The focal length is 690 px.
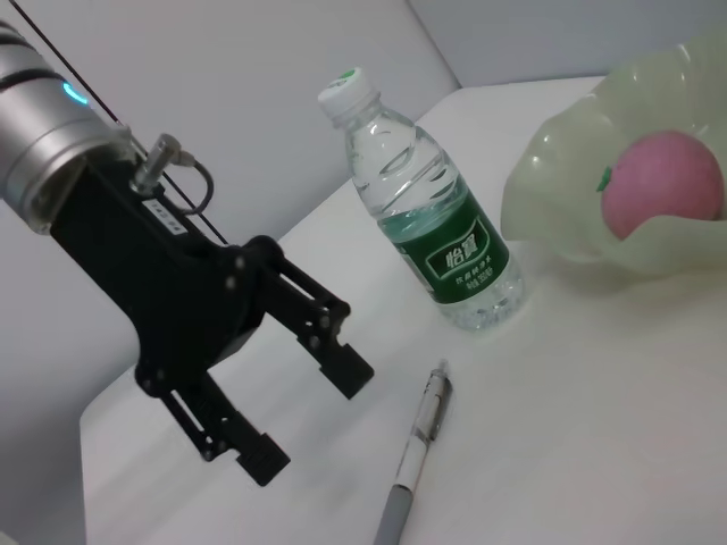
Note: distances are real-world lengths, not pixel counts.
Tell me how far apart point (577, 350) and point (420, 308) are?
0.505ft

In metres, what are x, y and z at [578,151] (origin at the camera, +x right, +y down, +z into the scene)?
(0.141, -0.084, 0.470)

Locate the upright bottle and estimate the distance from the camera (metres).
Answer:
[436,227], 0.404 metres

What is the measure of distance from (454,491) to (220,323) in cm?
15.1

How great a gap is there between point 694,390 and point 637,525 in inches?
2.81

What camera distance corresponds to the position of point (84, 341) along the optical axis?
77.7 centimetres

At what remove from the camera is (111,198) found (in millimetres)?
304

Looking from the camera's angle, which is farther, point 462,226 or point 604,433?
point 462,226

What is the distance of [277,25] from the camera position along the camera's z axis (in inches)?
30.78

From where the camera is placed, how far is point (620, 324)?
1.235 ft

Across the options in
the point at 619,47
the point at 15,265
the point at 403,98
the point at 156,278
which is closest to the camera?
the point at 156,278

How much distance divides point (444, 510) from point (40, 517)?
24.83 inches

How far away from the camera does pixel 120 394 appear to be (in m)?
0.74

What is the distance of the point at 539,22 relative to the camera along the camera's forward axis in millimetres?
660

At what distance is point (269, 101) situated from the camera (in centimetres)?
80.0

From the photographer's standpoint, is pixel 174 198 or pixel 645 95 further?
pixel 174 198

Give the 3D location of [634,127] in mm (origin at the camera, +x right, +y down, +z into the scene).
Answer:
(178, -100, 470)

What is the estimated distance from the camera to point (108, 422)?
69.9 centimetres

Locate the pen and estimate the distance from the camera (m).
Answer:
(416, 454), 0.383 m
